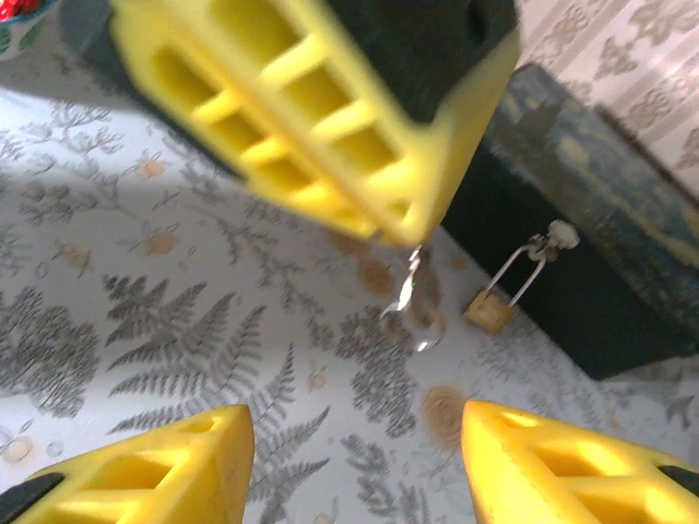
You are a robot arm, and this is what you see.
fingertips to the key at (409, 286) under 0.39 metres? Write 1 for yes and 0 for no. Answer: 1
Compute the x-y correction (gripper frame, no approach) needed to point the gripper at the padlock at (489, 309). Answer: right by 0.101 metres, then down by 0.093 metres
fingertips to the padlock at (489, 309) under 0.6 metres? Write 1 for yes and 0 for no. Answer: 1
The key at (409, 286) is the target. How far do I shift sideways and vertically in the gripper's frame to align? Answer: right by 0.041 metres, then down by 0.075 metres
